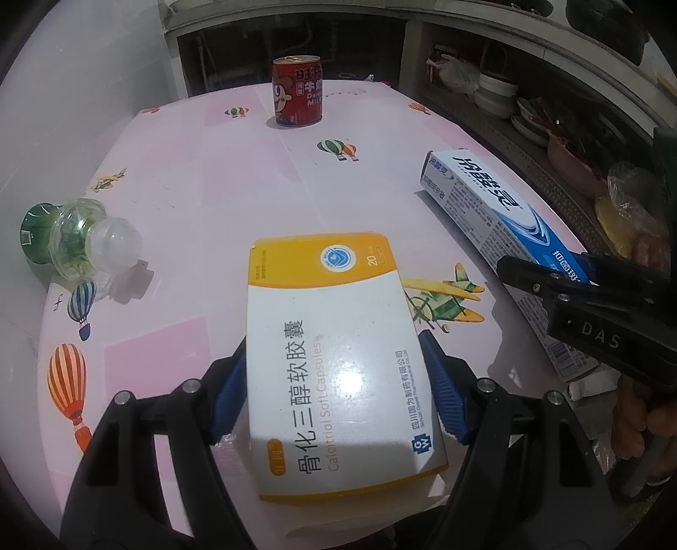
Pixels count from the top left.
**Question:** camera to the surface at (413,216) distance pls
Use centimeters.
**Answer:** Roughly 20.2 centimeters.

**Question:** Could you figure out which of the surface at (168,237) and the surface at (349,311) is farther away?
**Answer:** The surface at (168,237) is further.

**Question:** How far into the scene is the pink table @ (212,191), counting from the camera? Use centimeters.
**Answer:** 21.7 centimeters from the camera.

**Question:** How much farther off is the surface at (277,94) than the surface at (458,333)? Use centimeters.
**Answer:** The gap is 11.8 centimeters.

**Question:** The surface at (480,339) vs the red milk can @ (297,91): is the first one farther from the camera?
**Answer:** Nope.

